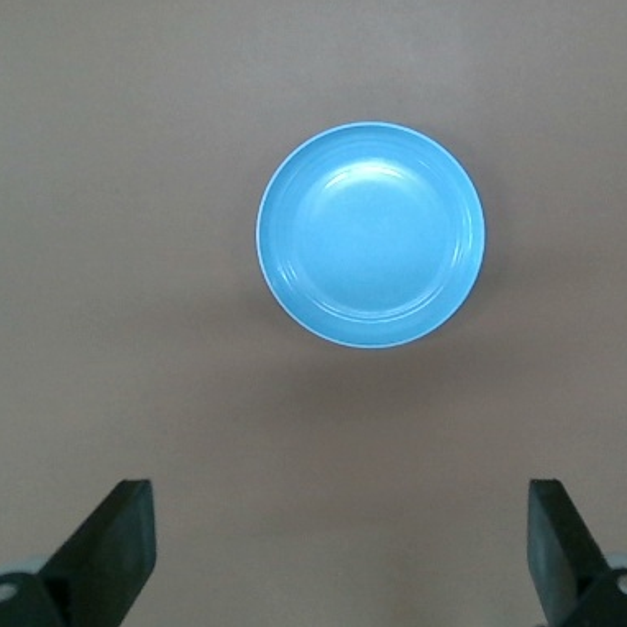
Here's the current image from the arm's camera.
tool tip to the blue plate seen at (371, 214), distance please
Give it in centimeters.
~41.2 centimeters
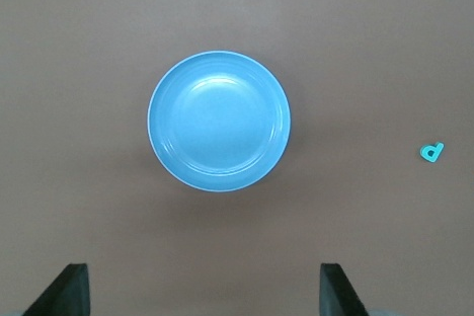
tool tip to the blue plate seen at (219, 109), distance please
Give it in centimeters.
~40.2 centimeters
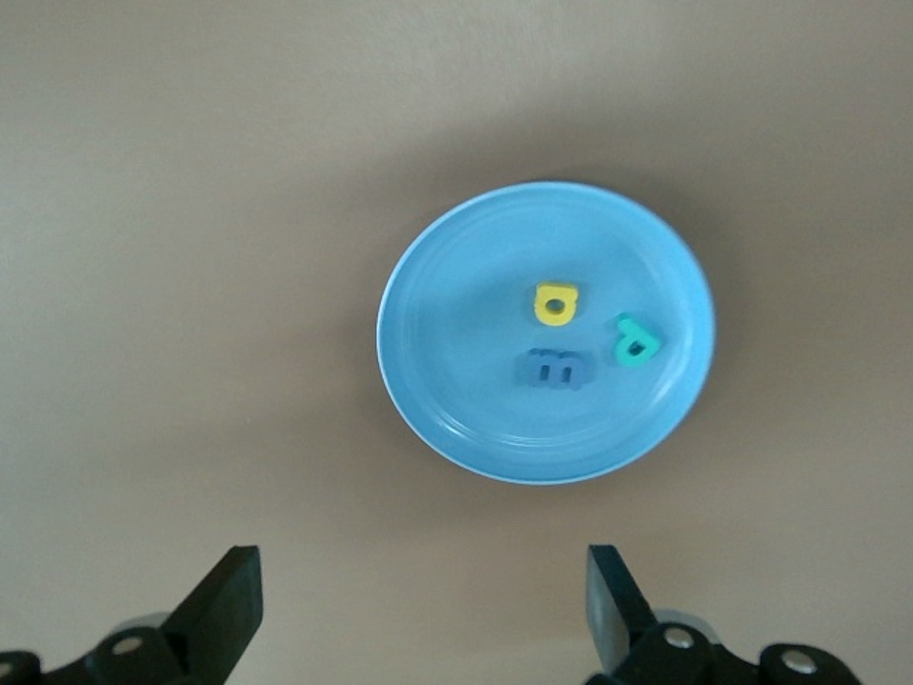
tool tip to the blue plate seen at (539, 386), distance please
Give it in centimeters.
~20.6 centimeters
